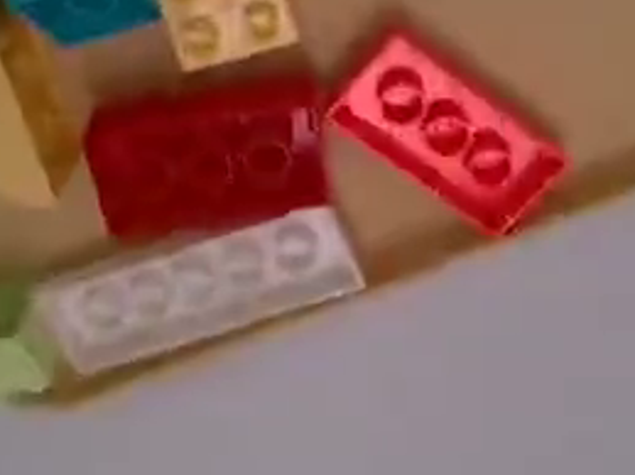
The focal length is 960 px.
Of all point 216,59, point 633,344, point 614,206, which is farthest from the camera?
point 633,344

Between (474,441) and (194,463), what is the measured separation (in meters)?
0.099

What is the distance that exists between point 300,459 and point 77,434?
0.262 ft

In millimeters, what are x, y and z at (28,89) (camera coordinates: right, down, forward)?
(-76, -39, 247)

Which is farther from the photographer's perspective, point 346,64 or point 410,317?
point 410,317

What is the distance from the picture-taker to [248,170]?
259 mm

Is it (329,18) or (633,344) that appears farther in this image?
(633,344)

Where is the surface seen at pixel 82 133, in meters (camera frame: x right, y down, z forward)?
(-0.069, -0.030, 0.276)

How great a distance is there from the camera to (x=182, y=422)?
0.344 meters

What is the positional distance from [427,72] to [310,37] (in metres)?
0.034

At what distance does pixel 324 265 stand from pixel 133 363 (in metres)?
0.076

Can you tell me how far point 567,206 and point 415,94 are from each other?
0.059 m

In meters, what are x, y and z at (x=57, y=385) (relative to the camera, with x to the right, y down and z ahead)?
(-0.087, 0.049, 0.325)

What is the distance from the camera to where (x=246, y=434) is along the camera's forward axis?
1.139ft

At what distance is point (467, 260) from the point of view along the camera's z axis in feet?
1.006

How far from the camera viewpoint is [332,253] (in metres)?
0.287

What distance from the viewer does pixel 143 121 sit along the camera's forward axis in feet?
0.837

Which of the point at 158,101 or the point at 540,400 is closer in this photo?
the point at 158,101

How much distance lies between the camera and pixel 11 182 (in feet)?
0.824

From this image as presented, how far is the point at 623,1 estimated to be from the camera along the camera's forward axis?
0.257m

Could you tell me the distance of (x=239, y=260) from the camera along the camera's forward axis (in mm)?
289

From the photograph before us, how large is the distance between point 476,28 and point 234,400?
0.155 metres

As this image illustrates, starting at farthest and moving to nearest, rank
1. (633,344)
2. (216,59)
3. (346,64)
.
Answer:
(633,344), (346,64), (216,59)
